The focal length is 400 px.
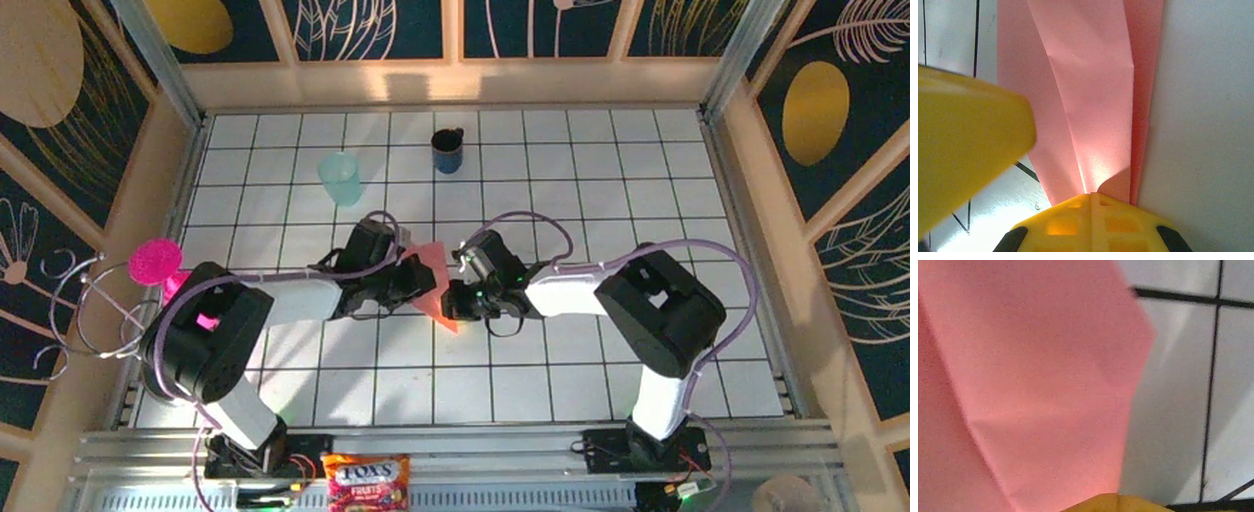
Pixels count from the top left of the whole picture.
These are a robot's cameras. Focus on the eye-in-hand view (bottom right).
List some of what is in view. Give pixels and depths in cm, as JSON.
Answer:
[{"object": "creased paper", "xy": [972, 329], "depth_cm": 9.5}]

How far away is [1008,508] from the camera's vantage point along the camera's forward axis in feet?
0.368

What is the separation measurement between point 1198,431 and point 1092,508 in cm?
10.3

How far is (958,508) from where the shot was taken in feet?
0.334

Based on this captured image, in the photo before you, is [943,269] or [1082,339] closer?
[943,269]

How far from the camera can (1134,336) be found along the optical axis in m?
0.135

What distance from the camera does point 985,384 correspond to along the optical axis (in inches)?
3.90

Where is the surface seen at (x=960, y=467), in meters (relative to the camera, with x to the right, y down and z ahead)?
(-0.031, 0.020, 0.100)

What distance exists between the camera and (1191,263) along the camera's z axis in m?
0.151

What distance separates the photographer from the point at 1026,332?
105 millimetres

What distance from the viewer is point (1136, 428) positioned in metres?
0.145

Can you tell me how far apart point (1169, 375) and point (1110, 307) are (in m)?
0.043

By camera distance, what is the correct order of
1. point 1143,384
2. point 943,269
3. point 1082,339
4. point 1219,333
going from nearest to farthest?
point 943,269
point 1082,339
point 1143,384
point 1219,333

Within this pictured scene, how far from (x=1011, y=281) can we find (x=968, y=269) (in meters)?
0.011

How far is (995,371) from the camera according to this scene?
0.100 metres

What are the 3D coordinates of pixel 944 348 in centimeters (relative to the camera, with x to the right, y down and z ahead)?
(-3.2, -0.9, 9.2)

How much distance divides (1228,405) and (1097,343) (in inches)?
3.82

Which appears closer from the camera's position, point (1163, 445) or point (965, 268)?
point (965, 268)
